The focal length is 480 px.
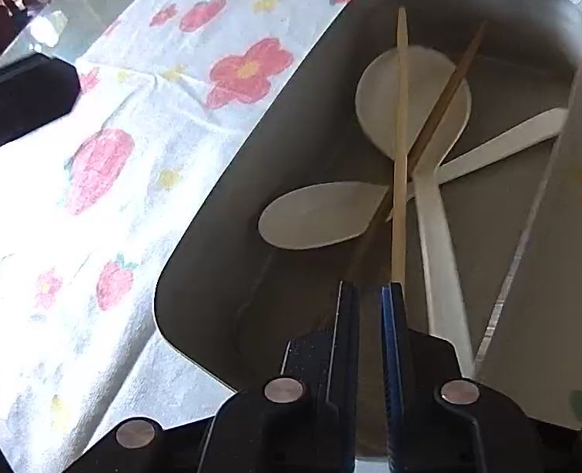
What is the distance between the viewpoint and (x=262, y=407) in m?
0.080

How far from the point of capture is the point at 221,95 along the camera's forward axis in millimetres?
315

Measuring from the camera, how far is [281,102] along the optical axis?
8.01 inches

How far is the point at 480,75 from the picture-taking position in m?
0.226

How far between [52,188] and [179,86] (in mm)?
136

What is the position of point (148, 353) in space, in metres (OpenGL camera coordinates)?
(-0.076, -0.062, -0.237)

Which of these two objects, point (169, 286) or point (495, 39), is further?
point (495, 39)

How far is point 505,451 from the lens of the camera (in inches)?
2.46

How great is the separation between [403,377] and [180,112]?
0.934 ft

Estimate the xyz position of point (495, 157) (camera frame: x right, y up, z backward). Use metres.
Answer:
(0.091, 0.034, -0.196)

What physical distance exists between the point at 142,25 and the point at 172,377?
0.365 m

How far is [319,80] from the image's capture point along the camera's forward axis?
218mm

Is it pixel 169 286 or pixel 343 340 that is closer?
pixel 343 340

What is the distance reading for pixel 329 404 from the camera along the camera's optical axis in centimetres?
8.3

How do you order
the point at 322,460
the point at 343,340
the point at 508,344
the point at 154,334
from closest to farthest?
the point at 322,460
the point at 343,340
the point at 508,344
the point at 154,334

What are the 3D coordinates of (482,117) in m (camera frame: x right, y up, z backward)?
(0.094, 0.058, -0.215)

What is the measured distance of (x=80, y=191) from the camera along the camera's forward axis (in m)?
0.334

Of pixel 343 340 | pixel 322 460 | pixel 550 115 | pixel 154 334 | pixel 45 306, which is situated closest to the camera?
pixel 322 460

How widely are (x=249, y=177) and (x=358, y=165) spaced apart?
62 mm

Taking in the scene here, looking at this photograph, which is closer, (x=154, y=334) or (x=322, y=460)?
(x=322, y=460)

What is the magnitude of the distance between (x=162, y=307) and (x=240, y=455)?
0.117 metres

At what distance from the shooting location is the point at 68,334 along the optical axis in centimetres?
26.9

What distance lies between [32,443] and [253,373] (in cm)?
16.5
